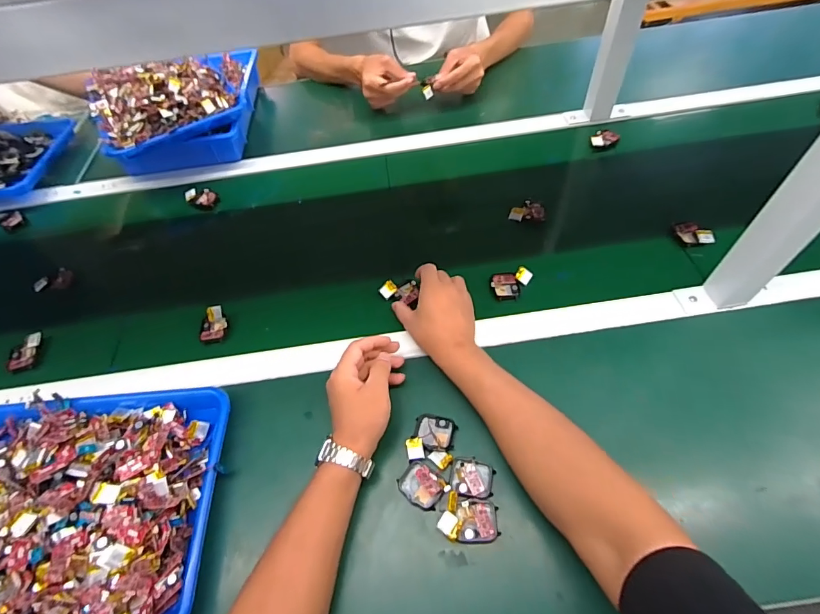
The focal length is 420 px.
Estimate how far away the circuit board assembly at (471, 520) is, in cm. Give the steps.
Endpoints: (436, 525), (497, 525)
Actual size ≈ 6.2 cm
Apparent size = 497 - 436 = 61 px
Distance = focal length × actual size / apparent size = 420 × 6.2 / 61 = 42.7 cm
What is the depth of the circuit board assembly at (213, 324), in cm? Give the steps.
Endpoints: (219, 305), (210, 342)
Actual size ≈ 5.4 cm
Apparent size = √((219 - 210)² + (342 - 305)²) = 38 px
Distance = focal length × actual size / apparent size = 420 × 5.4 / 38 = 59.7 cm
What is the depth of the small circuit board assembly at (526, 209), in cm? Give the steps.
Endpoints: (508, 215), (545, 214)
Actual size ≈ 5.9 cm
Apparent size = √((545 - 508)² + (215 - 214)²) = 37 px
Distance = focal length × actual size / apparent size = 420 × 5.9 / 37 = 67.0 cm
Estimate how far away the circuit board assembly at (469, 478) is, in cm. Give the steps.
Endpoints: (449, 473), (495, 473)
Actual size ≈ 4.9 cm
Apparent size = 495 - 449 = 46 px
Distance = focal length × actual size / apparent size = 420 × 4.9 / 46 = 44.7 cm
